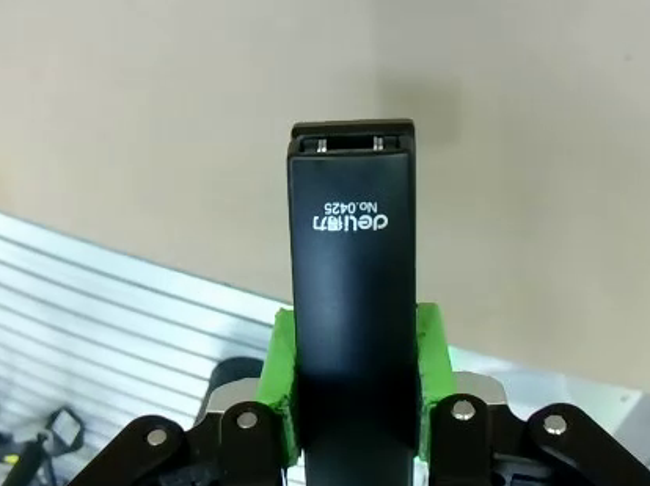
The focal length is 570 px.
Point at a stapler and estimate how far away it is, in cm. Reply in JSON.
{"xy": [354, 273], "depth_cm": 11.9}
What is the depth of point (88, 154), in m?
0.283
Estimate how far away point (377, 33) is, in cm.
24.2
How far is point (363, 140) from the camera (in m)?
0.123
